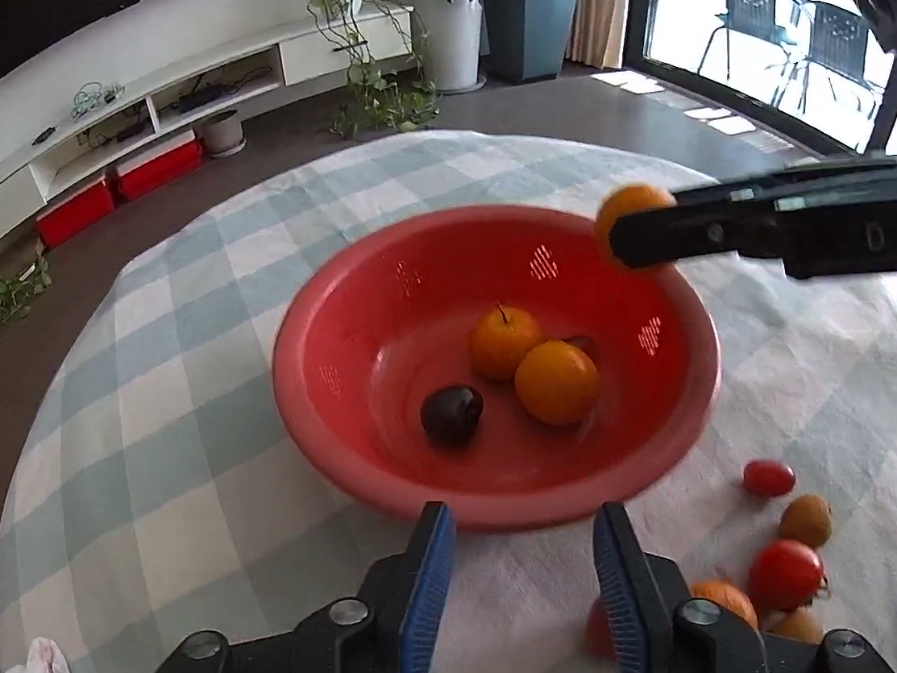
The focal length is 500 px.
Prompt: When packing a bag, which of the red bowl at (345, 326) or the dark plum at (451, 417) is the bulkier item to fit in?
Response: the red bowl

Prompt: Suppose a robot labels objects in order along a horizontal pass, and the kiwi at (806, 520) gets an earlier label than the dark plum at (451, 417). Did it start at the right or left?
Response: right

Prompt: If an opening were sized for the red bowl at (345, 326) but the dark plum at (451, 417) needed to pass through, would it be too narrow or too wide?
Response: too wide

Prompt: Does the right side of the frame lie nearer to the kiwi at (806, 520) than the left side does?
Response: yes

